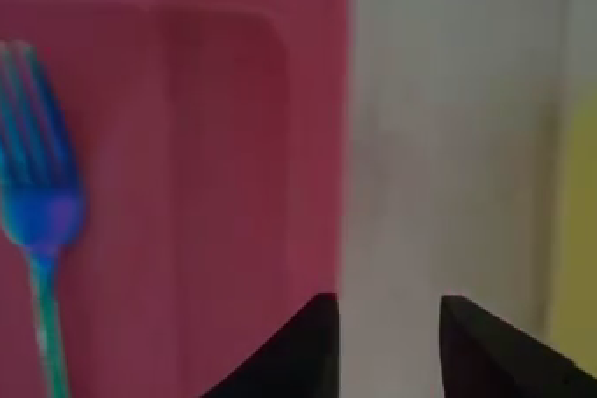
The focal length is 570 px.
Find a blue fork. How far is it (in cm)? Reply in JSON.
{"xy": [32, 232], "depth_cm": 18.6}
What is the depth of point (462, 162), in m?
0.208
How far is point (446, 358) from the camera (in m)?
0.099
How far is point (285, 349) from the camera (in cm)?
7.9
